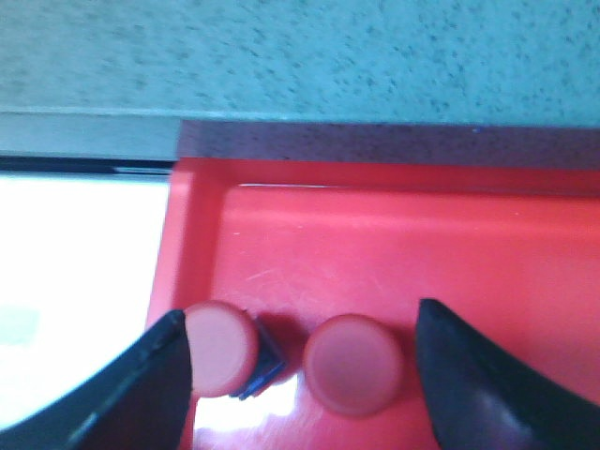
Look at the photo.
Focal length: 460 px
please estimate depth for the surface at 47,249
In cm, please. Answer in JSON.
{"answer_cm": 29.2}
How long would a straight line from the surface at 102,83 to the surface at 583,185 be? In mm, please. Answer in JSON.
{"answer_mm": 240}
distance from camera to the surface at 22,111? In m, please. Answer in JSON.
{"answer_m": 0.210}
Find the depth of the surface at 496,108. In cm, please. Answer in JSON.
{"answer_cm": 18.3}
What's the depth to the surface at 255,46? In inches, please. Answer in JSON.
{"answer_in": 8.1}
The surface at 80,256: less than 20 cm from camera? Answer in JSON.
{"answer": false}
